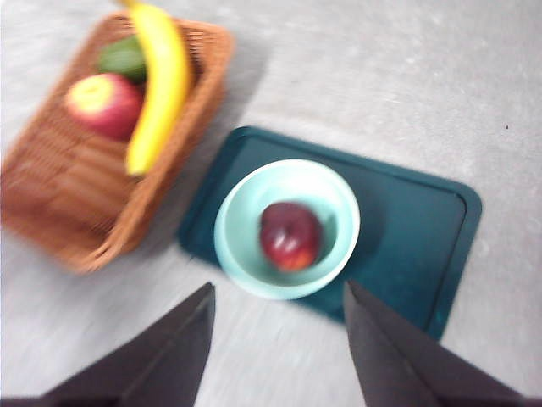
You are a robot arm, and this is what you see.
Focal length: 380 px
which way to nudge the arm for the dark tray at [417, 225], left or right
Use a full sentence. Measured against the claw, the dark tray at [417, 225] lies right.
Q: in the gripper's own frame, how should the end effector translate to align with the green fruit at [124, 59], in meters? Use a full sentence. The lateral and vertical move bringing the gripper in line with the green fruit at [124, 59] is 0.17 metres left and 0.07 metres up.
Is the wicker basket at [94, 181] inside 0.25 metres of the manipulator's finger tips? (yes/no) no
Lateral shift needed to align the end effector with the dark maroon plum at [290, 235], in meters? Use a full sentence. The left-right offset of the dark maroon plum at [290, 235] with respect to the end effector is 0.01 metres right.
What's the remaining forward stroke to the dark tray at [417, 225], in meters? Use a full sentence. Counting only the direction the gripper points, the dark tray at [417, 225] is ahead of the jaw tips by 0.21 metres.
